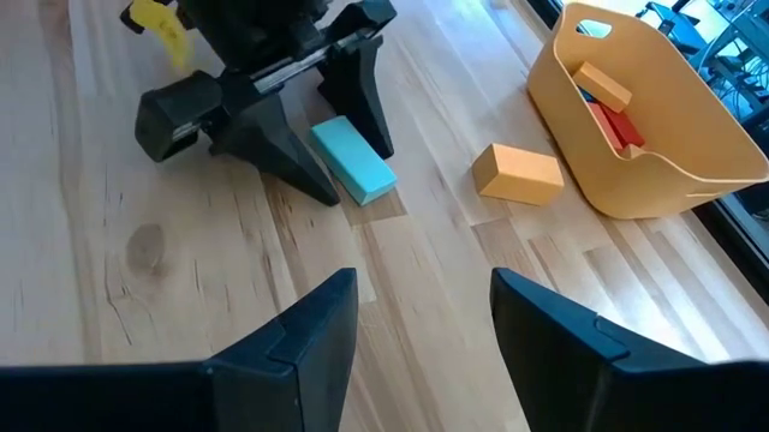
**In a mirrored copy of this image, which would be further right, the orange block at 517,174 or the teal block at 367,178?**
The teal block

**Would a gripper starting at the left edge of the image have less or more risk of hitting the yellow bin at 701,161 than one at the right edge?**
Less

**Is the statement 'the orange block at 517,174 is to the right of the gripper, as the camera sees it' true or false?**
True

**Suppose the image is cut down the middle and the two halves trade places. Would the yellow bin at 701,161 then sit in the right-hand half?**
No

